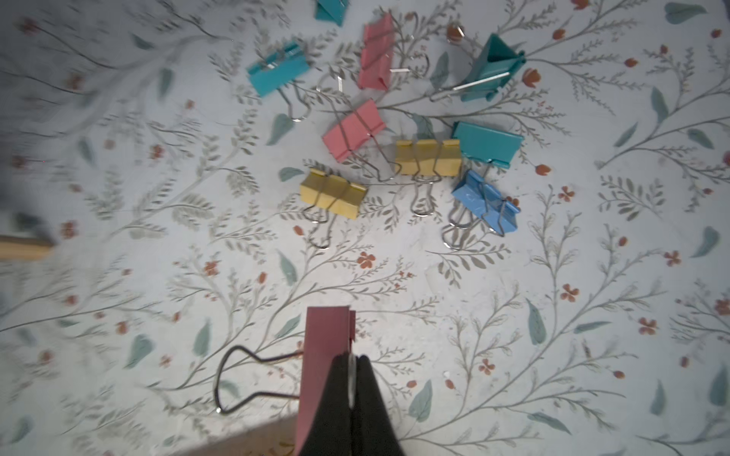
Quick one: depth of the spot at 658,425? I need it in millimetres. Answer: The distance between the lens and the spot at 658,425 is 201mm.
Estimate the camera's range to the spot at 607,136. I need it in millimetres. Answer: The picture puts the spot at 607,136 at a depth of 214mm.
Quick one: depth of the spot at 288,360? I need it in millimetres. Answer: The spot at 288,360 appears at a camera distance of 222mm.
How far is the spot at 633,361 from me, looking through this camera? I need it in millimetres. Answer: The spot at 633,361 appears at a camera distance of 205mm.
Estimate the real-world distance between the spot at 619,255 and the spot at 95,279. I need it in millimetres. Answer: The Euclidean distance from the spot at 619,255 to the spot at 95,279 measures 457mm.
